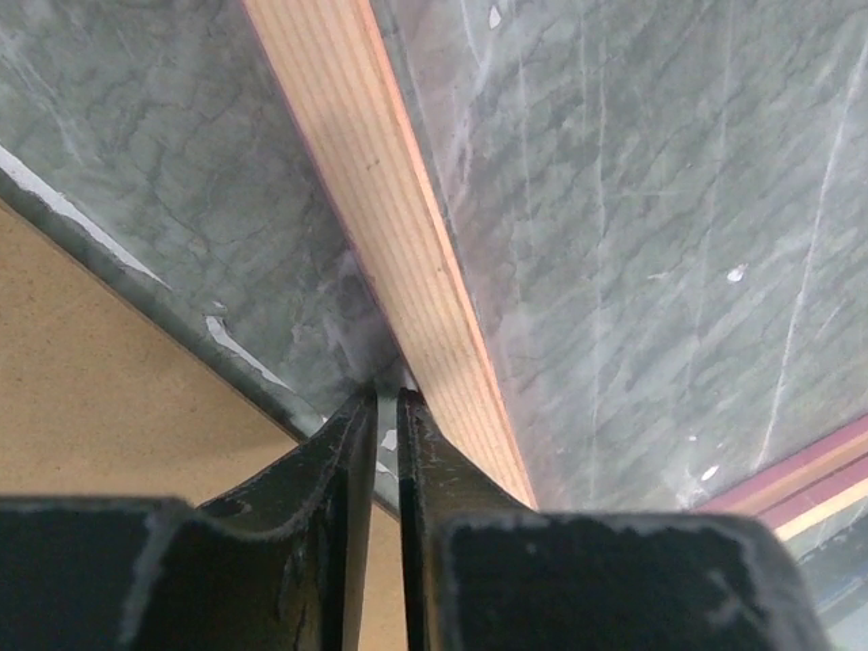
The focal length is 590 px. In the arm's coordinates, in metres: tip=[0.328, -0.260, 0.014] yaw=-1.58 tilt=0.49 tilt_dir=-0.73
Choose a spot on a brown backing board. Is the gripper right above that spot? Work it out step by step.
Brown backing board: at (320, 40)
Where the gripper would land: (382, 392)
Gap right in the picture ≈ -0.013 m
Gap up in the picture ≈ 0.083 m
Picture right, in the arm's axes = (cos(yaw), sin(yaw)) = (cos(-1.58), sin(-1.58)) = (-0.009, -1.000)
Picture up, in the arm's axes = (-sin(yaw), cos(yaw)) = (1.000, -0.009)
Move = gap right × picture right + gap up × picture up = -0.013 × (-0.009, -1.000) + 0.083 × (1.000, -0.009) = (0.083, 0.012) m
Goal = tip + move = (0.328, -0.260) + (0.083, 0.012) = (0.411, -0.248) m
Length of the move = √(0.083² + 0.012²) = 0.084 m
Lined up (within 0.02 m)? 0.084 ≥ 0.02, so no
